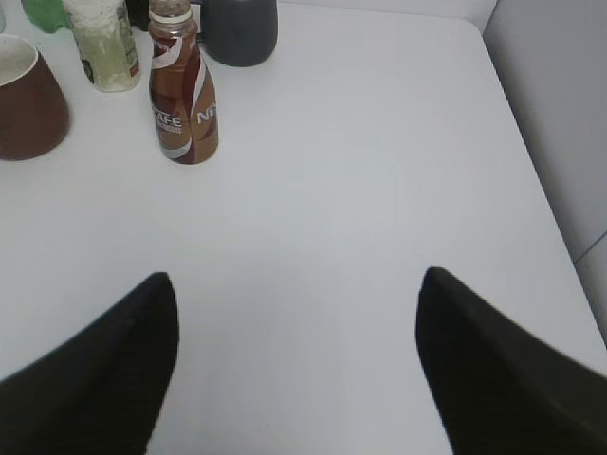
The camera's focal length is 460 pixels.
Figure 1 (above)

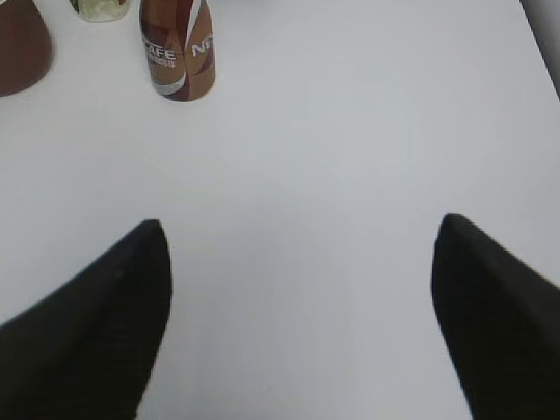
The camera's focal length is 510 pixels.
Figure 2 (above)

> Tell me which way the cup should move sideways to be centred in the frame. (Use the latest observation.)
right
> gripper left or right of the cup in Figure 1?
right
